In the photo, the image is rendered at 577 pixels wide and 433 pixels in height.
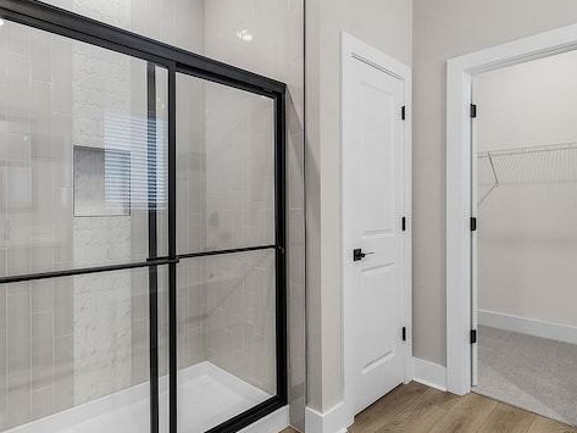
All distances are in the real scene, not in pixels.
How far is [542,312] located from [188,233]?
3424mm

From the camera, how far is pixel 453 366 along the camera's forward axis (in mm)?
2530

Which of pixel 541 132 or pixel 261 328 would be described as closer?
pixel 261 328

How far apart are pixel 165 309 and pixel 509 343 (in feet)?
10.3

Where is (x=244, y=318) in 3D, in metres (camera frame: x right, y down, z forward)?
(-0.25, 0.57, 2.07)

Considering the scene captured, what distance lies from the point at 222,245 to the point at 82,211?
0.68 meters

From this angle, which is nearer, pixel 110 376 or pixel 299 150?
pixel 110 376

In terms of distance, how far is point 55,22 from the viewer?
1.21m

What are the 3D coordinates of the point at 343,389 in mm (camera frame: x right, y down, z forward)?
(295, 947, 2094)

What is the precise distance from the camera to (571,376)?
279cm

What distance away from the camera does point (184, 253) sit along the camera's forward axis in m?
1.72

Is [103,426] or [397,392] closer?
[103,426]

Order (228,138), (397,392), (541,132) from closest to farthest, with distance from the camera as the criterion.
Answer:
(228,138), (397,392), (541,132)

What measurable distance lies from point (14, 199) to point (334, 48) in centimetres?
171

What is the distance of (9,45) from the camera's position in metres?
1.36

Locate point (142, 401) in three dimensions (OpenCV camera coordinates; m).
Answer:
(-0.64, 0.80, 1.60)

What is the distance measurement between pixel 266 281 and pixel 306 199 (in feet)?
1.67

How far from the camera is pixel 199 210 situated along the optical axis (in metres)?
1.78

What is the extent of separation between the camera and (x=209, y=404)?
1837mm

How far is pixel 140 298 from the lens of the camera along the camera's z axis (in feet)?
5.37

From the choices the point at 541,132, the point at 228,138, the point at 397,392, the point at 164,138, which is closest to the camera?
the point at 164,138

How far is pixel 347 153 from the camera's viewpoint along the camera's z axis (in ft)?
6.93

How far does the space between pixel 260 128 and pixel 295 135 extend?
0.65 ft
